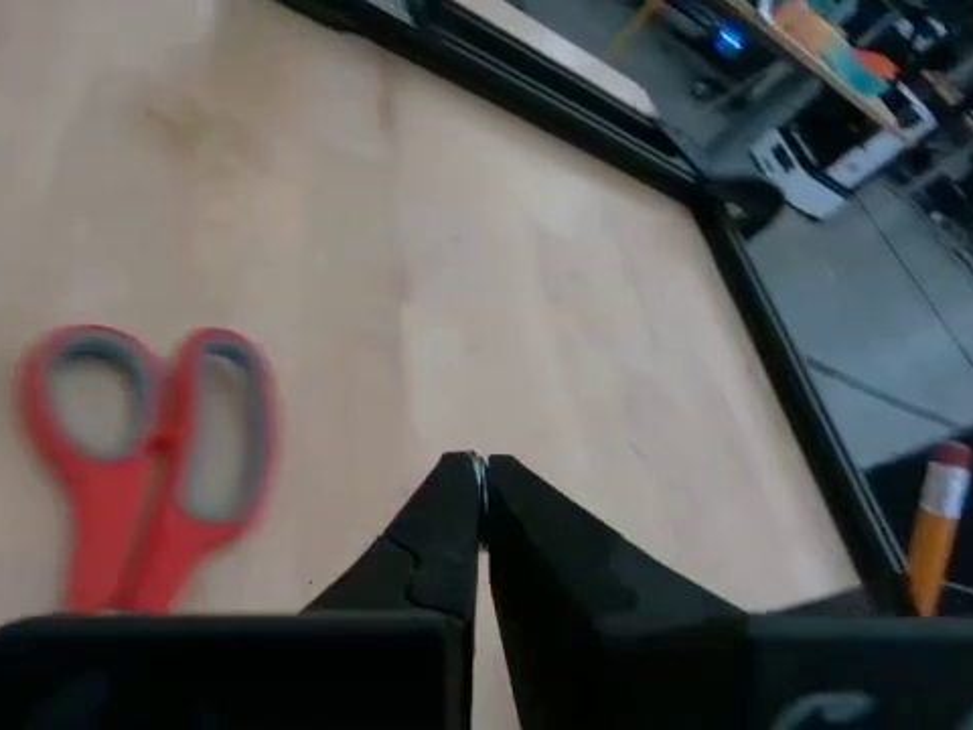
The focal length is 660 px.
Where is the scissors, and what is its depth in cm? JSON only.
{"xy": [146, 538], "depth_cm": 17.5}
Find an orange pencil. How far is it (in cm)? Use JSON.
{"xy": [947, 479], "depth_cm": 18.1}
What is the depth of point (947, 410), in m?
3.209
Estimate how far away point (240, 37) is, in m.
0.332
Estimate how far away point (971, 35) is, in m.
3.439
